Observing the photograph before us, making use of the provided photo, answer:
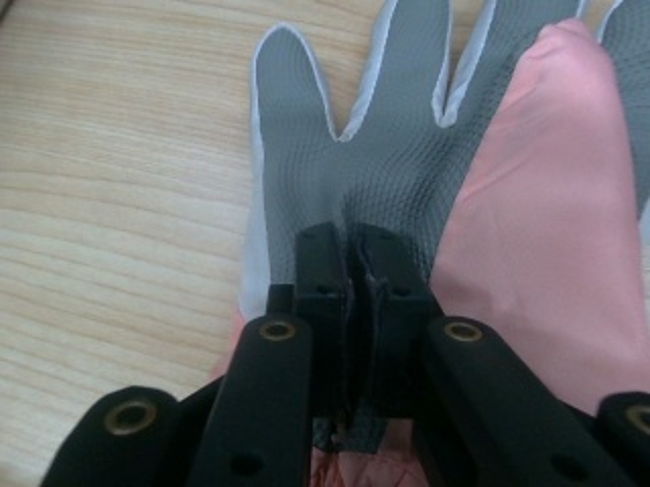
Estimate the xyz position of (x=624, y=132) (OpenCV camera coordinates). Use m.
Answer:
(0.065, -0.024, 0.100)

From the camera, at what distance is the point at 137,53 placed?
179 millimetres

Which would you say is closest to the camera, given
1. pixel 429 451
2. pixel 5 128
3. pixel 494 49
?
pixel 429 451

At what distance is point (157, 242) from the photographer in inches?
5.77

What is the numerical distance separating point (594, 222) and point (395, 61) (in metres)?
0.076

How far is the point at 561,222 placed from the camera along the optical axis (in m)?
0.098

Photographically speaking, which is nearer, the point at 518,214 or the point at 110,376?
the point at 518,214

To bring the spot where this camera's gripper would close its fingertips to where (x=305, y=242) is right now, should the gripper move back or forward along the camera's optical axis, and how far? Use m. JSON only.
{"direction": "back", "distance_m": 0.017}

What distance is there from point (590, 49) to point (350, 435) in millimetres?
102

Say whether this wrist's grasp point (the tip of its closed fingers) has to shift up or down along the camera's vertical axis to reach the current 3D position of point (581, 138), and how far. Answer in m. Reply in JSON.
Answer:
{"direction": "up", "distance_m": 0.030}

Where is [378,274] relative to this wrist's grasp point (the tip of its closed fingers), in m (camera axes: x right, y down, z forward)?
(0.008, -0.001, -0.030)

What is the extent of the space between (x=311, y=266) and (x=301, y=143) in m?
0.053

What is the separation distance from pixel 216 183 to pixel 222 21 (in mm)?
76

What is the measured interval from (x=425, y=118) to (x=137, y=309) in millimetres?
106

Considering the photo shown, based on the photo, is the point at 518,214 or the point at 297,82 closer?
the point at 518,214

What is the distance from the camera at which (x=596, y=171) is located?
0.322ft

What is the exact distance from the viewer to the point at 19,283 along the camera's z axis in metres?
0.147

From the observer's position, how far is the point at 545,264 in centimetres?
9.7

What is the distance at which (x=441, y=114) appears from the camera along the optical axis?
12.9 cm

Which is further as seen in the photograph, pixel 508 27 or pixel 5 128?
pixel 5 128

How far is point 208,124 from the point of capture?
0.161 metres

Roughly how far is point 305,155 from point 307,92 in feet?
0.085

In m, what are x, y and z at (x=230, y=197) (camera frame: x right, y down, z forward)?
(-0.032, -0.016, 0.149)

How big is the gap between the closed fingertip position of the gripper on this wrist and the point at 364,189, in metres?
0.023

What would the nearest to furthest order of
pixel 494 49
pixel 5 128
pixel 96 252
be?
pixel 494 49 < pixel 96 252 < pixel 5 128

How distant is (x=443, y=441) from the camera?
68 millimetres

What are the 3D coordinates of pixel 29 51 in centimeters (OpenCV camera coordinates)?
(-13.2, -8.6, 18.8)
